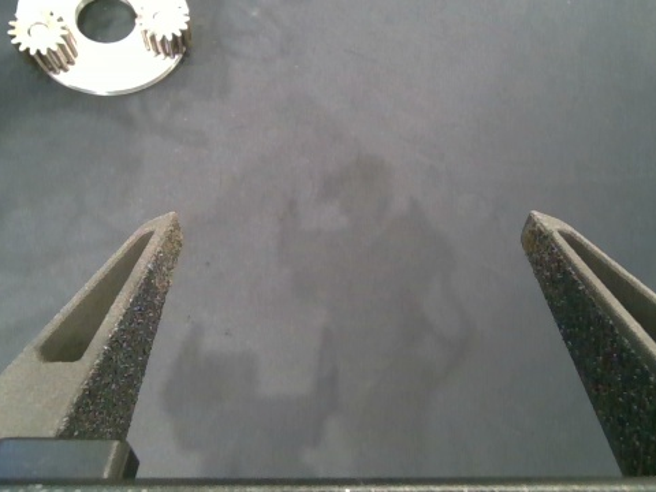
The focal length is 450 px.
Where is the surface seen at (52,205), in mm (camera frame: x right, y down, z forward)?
(-217, -32, 339)

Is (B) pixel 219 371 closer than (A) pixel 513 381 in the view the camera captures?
Yes

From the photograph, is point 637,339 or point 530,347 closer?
point 637,339

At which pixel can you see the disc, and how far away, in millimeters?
(103,69), 361 millimeters

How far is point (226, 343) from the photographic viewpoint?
0.35 meters

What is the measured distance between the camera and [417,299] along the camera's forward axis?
1.261 feet

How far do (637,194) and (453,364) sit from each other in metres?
0.26

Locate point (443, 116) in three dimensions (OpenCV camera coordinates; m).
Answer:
(0.109, -0.123, 0.425)

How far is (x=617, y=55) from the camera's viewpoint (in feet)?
1.59

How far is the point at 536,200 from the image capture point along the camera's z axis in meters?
0.43

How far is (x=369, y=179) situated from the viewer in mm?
397

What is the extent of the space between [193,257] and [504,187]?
0.953ft

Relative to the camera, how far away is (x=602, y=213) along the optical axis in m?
0.44

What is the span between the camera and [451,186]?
41.2cm

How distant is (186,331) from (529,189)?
336 mm

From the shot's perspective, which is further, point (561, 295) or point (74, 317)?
point (561, 295)

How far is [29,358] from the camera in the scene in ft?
0.25

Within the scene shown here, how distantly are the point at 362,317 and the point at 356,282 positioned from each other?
0.03 metres
